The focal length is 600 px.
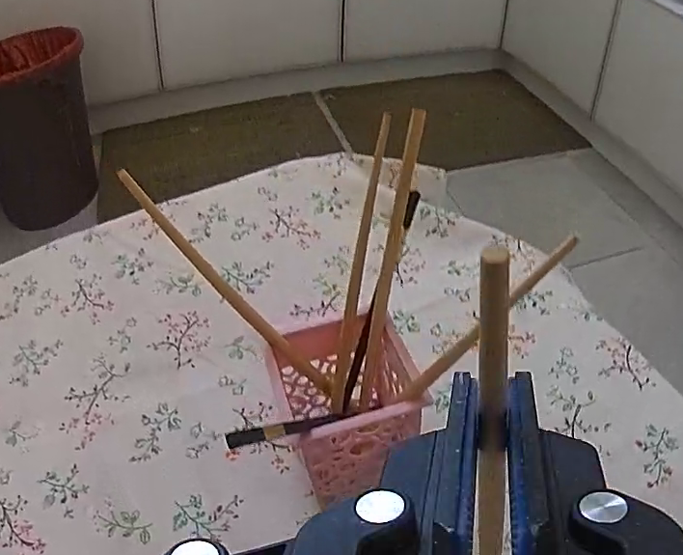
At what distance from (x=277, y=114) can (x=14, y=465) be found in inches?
39.88

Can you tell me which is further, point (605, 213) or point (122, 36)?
point (122, 36)

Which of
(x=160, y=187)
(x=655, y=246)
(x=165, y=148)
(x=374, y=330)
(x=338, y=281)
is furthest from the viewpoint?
(x=165, y=148)

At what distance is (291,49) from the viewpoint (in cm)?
123.4

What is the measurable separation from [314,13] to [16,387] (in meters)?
1.01

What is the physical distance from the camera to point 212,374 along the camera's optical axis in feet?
1.47

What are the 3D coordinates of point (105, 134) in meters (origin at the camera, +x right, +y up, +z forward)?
(-0.544, 0.302, 1.241)

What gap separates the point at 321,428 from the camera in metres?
0.30

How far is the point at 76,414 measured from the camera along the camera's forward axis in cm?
42.2

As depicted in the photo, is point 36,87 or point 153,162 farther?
point 153,162

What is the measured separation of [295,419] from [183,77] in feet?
3.57

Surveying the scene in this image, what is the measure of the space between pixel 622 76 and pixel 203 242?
2.740 ft

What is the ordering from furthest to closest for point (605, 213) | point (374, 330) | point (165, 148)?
point (165, 148)
point (605, 213)
point (374, 330)

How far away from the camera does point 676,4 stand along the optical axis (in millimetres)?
780

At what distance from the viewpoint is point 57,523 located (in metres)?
0.35

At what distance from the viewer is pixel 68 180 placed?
100.6 cm

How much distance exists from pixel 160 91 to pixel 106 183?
0.25 m

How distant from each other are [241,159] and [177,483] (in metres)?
0.85

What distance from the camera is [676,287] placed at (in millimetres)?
852

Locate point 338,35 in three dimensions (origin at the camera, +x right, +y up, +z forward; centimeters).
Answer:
(-2.6, 52.6, 123.7)

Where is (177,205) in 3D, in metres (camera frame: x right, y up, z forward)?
(-0.167, 0.069, 0.580)

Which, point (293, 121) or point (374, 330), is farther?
point (293, 121)

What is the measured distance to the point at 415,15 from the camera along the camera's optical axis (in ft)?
4.10
